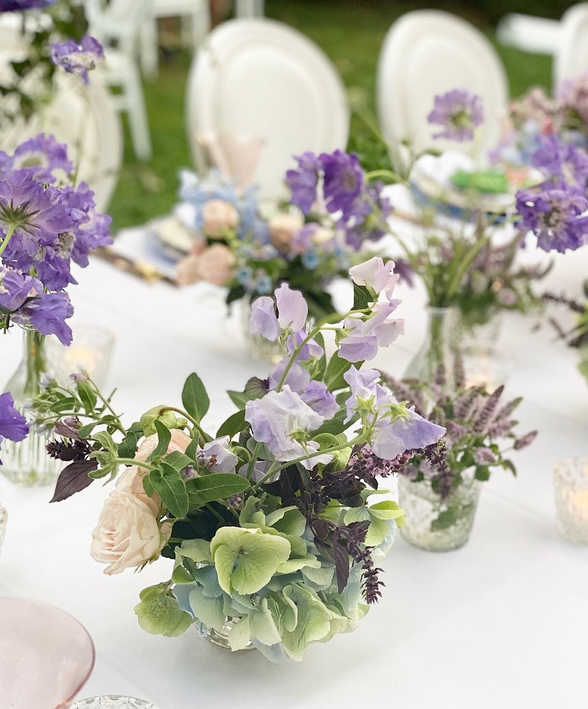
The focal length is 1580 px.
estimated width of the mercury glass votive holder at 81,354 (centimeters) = 6.8
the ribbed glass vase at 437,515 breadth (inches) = 2.5
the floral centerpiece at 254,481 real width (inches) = 11.3
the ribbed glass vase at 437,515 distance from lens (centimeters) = 144.7
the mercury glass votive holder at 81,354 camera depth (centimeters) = 168.0
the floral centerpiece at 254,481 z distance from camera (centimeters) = 124.6
